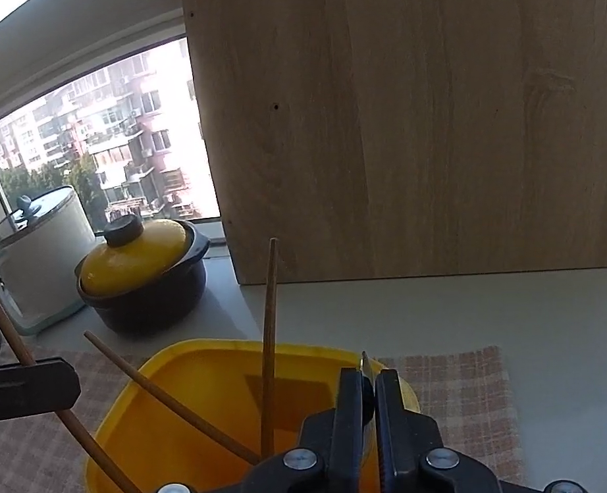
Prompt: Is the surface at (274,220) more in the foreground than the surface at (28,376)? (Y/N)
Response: N

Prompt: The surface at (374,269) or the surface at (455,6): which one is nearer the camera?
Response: the surface at (455,6)

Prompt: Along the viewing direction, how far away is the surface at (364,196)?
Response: 42.5 centimetres

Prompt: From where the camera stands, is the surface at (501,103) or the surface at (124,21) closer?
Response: the surface at (501,103)

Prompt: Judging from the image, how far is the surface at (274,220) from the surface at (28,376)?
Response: 35.2 centimetres

